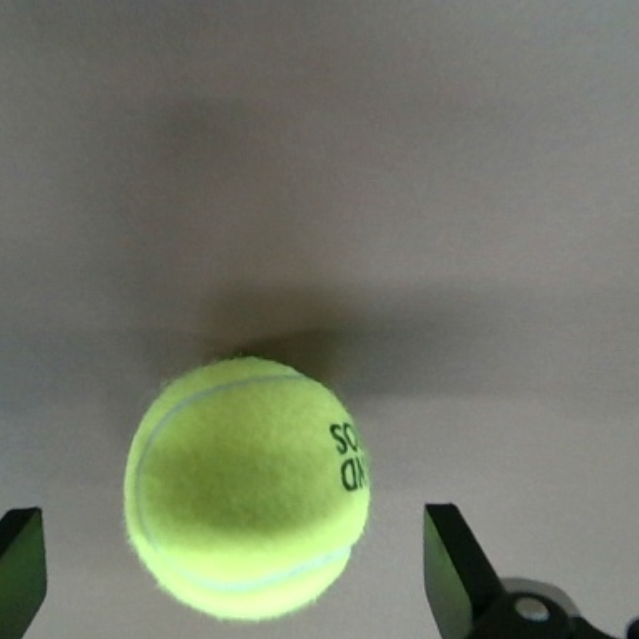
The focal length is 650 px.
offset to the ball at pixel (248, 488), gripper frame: Right: 0.4 cm, up: 1.3 cm and back: 1.2 cm.
